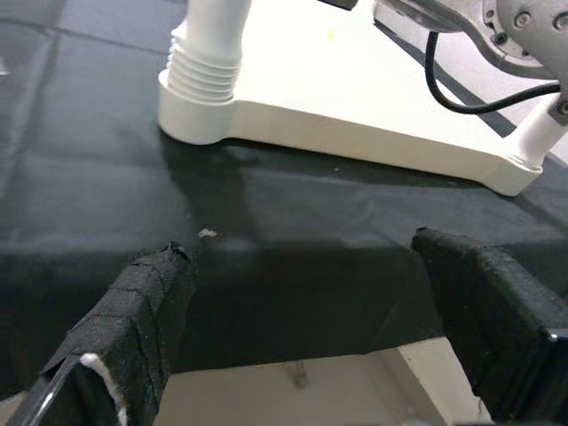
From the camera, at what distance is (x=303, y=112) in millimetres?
290

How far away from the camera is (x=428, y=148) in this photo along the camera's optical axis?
359 millimetres

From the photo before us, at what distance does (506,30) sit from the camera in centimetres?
17.9

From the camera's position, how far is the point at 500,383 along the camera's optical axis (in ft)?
0.225

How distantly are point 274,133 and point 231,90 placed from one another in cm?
5.4

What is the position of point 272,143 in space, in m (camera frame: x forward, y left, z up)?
(0.303, 0.013, 0.060)

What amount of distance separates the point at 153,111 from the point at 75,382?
10.24 inches

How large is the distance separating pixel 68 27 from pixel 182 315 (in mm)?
360

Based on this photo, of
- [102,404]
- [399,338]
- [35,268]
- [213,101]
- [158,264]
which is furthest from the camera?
[399,338]

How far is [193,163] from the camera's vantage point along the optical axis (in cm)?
25.3

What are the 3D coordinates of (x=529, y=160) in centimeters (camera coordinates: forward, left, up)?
(38.5, -26.1, 5.9)

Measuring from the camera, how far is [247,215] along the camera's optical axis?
0.775ft

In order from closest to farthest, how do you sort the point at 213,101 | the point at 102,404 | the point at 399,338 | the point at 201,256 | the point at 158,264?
the point at 102,404, the point at 158,264, the point at 201,256, the point at 213,101, the point at 399,338

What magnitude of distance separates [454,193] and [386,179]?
0.282 ft

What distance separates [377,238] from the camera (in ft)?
0.874

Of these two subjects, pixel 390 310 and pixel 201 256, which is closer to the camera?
pixel 201 256

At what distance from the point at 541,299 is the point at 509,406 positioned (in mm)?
21

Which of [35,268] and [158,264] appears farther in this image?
[35,268]

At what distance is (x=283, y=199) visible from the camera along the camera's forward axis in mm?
260

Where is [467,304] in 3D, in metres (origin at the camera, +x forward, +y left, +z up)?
(0.080, -0.040, -0.020)

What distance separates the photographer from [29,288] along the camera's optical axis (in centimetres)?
16.5

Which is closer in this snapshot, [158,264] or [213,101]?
[158,264]

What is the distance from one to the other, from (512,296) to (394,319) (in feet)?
0.817
